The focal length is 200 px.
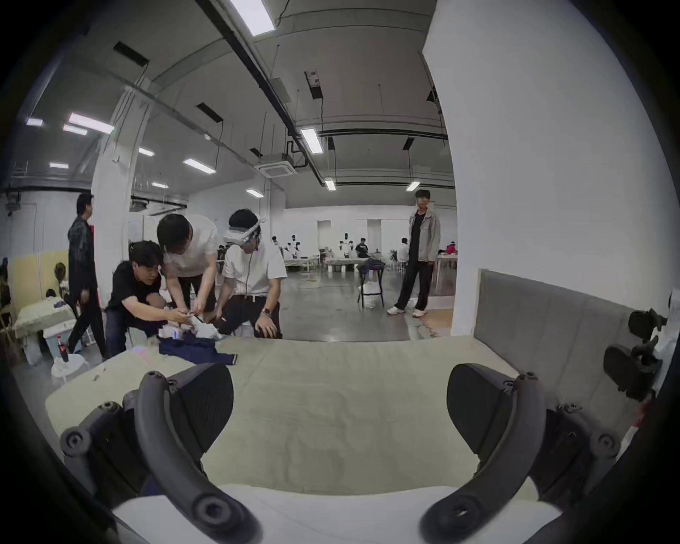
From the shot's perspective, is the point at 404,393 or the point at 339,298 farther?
the point at 339,298

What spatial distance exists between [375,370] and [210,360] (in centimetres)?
72.0

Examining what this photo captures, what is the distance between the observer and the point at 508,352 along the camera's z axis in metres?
0.64

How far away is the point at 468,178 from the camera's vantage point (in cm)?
110.6

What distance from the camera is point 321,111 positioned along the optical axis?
4.97m

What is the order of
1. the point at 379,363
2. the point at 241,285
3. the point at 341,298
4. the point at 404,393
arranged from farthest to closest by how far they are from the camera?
1. the point at 341,298
2. the point at 241,285
3. the point at 379,363
4. the point at 404,393

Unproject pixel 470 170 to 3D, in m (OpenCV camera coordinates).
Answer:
(0.872, -0.691, 1.061)

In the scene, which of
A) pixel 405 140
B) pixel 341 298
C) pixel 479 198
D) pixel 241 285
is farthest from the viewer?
pixel 405 140

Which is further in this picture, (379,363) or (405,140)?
(405,140)

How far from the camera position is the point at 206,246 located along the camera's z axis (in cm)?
111.9

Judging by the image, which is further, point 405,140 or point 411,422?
point 405,140

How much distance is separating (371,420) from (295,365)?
0.41m

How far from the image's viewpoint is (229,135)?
217.31 inches

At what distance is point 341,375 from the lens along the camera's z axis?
2.349 ft

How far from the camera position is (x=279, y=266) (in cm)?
132.8

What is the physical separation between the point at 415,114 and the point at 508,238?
654.8 cm

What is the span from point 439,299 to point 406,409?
3.36 metres

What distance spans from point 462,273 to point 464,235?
27.8 centimetres

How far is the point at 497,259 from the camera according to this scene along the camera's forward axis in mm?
893

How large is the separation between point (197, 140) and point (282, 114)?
4915 mm

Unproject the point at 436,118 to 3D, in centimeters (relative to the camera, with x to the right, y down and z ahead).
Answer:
(313.3, -505.7, 481.9)

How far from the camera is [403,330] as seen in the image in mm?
2247

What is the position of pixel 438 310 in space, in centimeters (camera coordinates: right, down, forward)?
(149.1, 57.3, 280.6)
